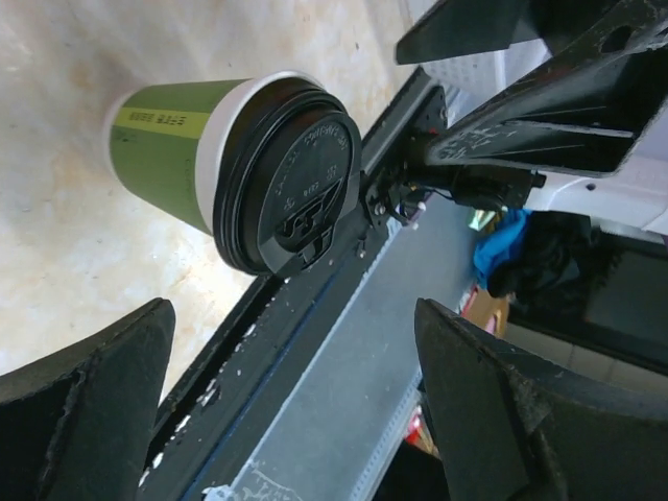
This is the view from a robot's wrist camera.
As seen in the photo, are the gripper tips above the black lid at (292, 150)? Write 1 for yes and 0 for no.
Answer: 0
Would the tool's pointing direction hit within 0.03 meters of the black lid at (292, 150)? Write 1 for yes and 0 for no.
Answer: 1
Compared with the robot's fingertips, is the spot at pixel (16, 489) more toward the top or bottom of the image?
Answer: bottom
